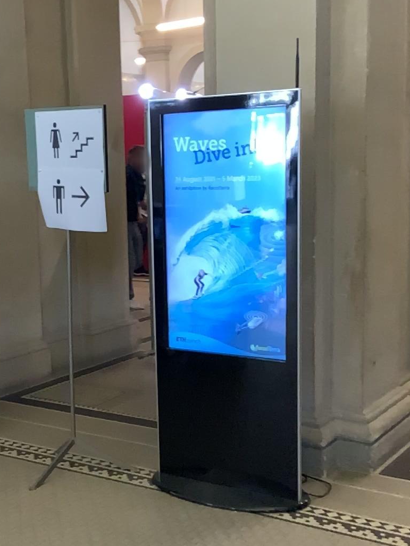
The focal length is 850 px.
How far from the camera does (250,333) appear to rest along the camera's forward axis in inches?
151

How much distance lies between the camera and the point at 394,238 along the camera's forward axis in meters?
4.66

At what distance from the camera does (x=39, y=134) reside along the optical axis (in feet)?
13.3

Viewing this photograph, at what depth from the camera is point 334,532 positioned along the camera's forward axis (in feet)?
11.5

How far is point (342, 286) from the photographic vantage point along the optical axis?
416 centimetres

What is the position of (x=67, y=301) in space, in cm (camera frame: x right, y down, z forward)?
(-68, 14, 420)

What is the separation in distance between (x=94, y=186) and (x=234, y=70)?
2.93ft

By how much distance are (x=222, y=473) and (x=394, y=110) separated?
2.06 metres

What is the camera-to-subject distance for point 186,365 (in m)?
4.06

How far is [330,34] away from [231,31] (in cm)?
50

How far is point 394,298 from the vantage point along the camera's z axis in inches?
187

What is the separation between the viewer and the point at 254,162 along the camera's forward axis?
12.2 ft

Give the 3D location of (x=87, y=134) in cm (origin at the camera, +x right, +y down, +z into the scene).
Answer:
(-56, -66, 407)

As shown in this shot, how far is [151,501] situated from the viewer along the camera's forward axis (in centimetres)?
387

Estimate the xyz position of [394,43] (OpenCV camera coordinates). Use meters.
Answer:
(0.95, -1.15, 4.37)

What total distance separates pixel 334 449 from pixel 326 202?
1.22 meters
